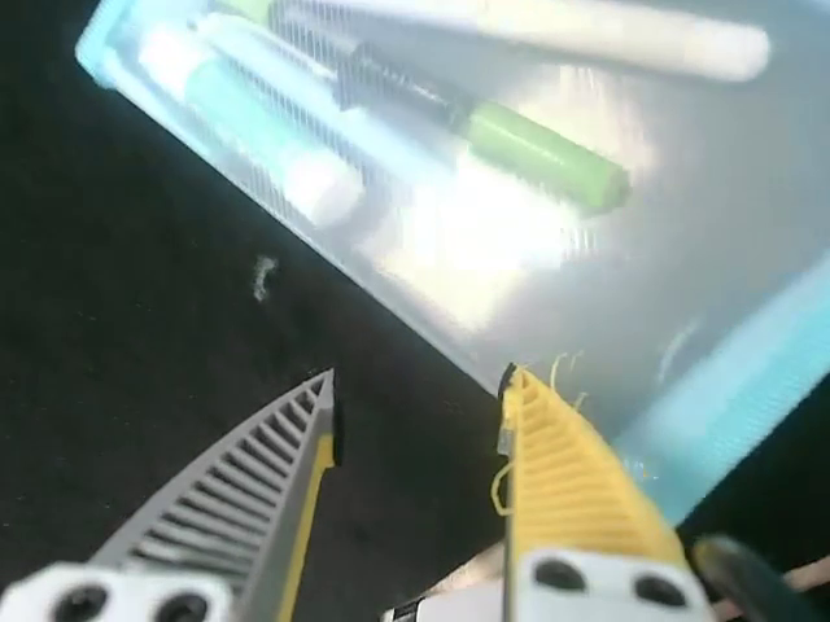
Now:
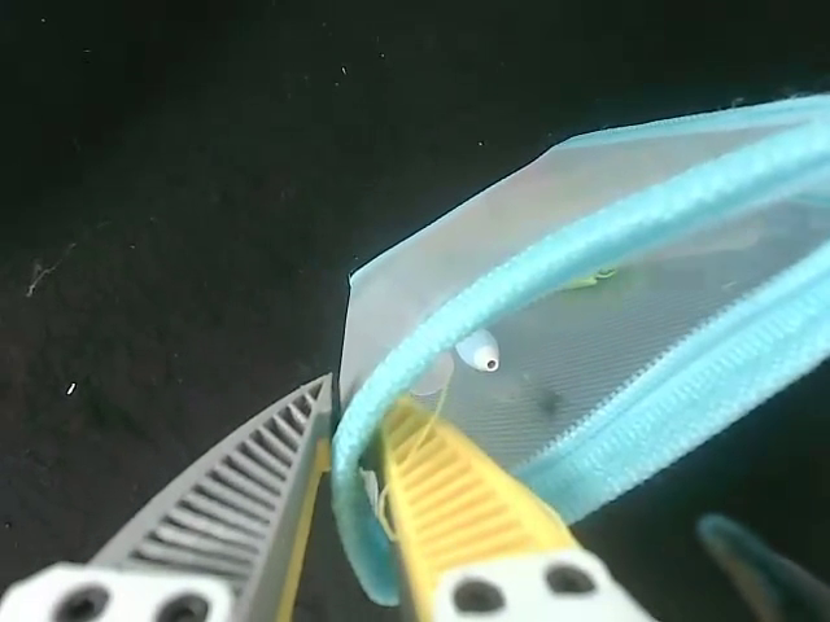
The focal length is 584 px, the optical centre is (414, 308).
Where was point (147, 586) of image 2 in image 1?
on the gripper
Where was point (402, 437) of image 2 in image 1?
moved
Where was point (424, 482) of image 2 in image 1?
moved
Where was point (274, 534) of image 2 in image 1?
on the gripper
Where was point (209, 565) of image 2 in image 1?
on the gripper
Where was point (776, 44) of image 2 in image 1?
out of view
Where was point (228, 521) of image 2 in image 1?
on the gripper
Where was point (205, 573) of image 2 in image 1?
on the gripper
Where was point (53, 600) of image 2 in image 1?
on the gripper
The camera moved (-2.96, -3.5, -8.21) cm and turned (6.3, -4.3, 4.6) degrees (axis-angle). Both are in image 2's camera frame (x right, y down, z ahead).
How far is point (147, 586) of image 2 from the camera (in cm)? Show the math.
Match in image 1: it moves with the camera, so can't triangulate
Estimated depth ≈ 7.3 cm
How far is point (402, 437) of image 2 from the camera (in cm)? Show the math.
Match in image 1: it moved, so can't triangulate
Estimated depth ≈ 11.5 cm
